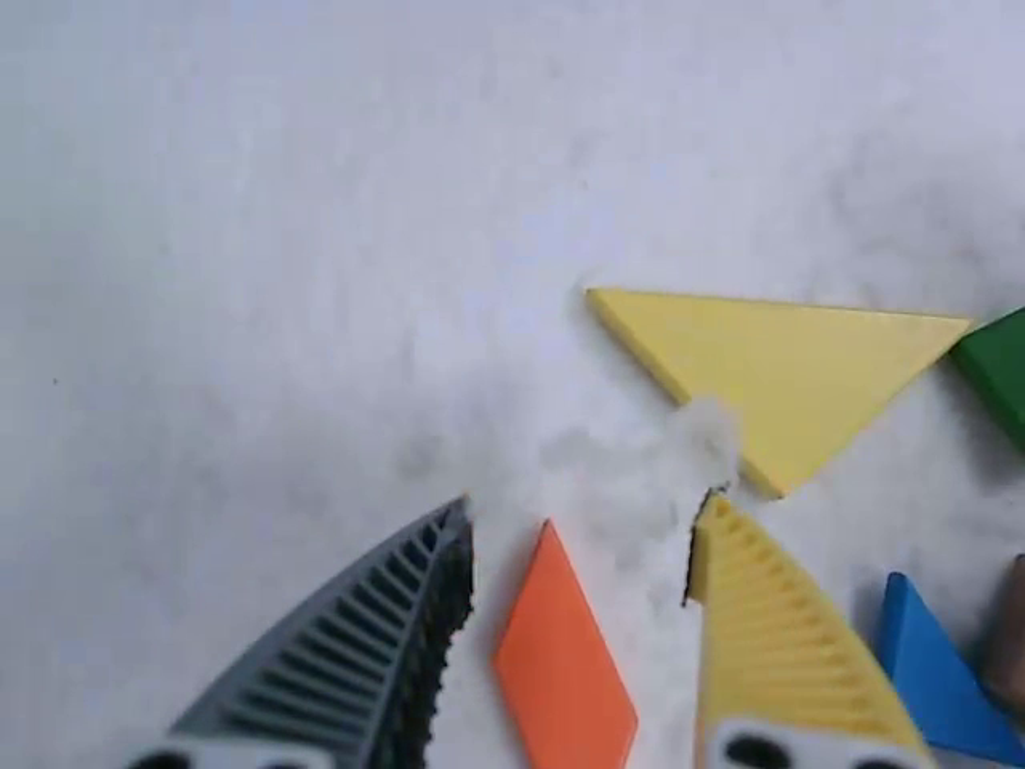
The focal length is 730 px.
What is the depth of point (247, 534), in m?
0.16
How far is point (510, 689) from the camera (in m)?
0.15
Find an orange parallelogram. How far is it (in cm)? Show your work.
Location: (561, 675)
Edges: (498, 682), (602, 637)
Apparent size = sqrt((602 - 498)^2 + (682 - 637)^2) = 113 px
Real size ≈ 2.3 cm
Depth = focal length * real size / apparent size = 730 * 2.3 / 113 = 14.9 cm
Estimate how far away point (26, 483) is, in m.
0.16
